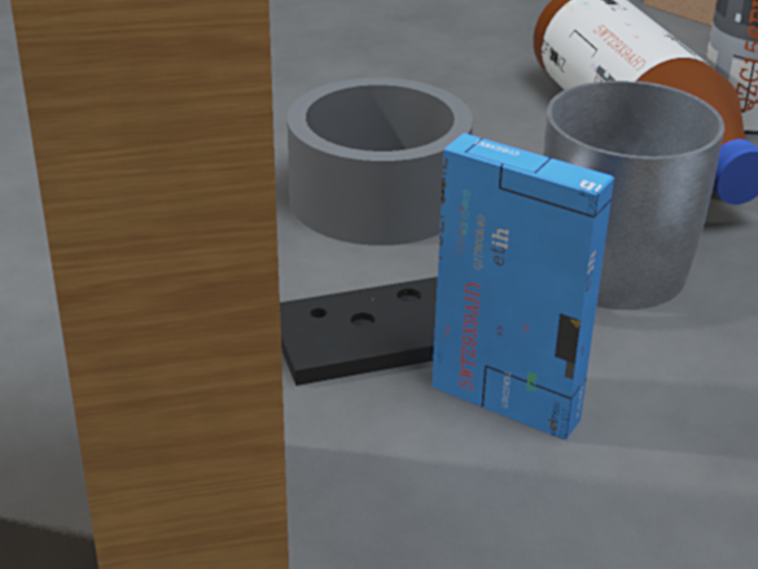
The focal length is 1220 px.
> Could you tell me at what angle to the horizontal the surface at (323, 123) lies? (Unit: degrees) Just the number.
90
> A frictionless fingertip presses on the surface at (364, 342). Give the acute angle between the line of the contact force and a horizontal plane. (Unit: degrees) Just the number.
90
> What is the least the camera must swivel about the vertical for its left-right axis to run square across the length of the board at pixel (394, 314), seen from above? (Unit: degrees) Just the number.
72
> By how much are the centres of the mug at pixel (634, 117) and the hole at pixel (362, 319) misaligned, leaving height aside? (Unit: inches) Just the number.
5
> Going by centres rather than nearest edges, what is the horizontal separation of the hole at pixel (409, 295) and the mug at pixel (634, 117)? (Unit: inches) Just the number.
4
